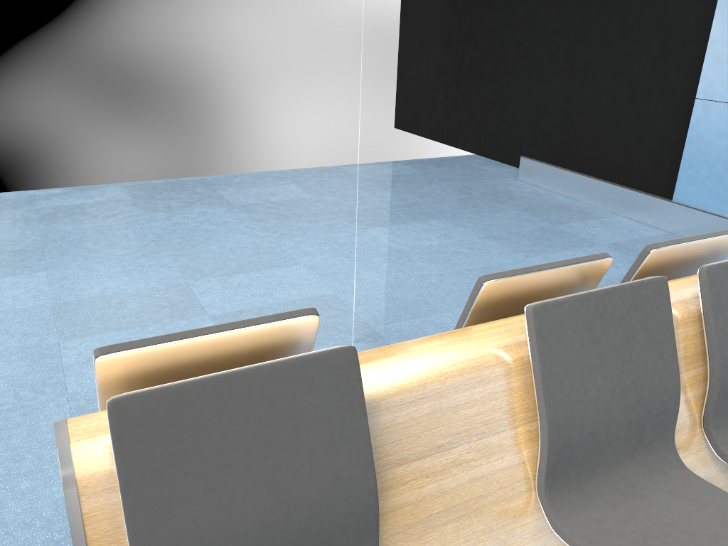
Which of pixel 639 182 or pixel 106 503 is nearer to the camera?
pixel 106 503

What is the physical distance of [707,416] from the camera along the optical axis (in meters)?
1.88

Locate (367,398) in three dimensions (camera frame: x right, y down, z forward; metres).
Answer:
(0.01, 0.28, 1.40)

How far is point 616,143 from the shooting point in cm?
584

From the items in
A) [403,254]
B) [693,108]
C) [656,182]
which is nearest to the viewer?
[403,254]

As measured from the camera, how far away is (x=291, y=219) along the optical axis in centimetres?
503

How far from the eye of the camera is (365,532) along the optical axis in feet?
4.37

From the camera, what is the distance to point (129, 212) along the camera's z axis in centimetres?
505

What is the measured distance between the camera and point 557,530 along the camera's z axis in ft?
5.12

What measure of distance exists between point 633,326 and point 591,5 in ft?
16.8

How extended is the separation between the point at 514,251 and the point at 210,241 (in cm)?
217

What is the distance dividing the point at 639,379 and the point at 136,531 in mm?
1279

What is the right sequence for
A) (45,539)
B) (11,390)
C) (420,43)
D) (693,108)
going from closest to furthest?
(45,539) → (11,390) → (693,108) → (420,43)

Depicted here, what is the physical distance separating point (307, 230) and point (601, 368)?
3378 millimetres

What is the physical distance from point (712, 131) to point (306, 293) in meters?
3.27

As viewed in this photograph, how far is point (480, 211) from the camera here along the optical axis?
5.42 m

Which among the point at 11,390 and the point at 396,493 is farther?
the point at 11,390

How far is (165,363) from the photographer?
1345 mm

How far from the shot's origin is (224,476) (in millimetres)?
1182

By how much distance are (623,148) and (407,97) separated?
3.78 meters

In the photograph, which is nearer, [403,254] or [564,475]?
[564,475]

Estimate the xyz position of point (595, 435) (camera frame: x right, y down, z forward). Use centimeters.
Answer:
(59, 42, 162)

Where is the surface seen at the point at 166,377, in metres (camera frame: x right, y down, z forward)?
(-0.43, 0.23, 1.38)
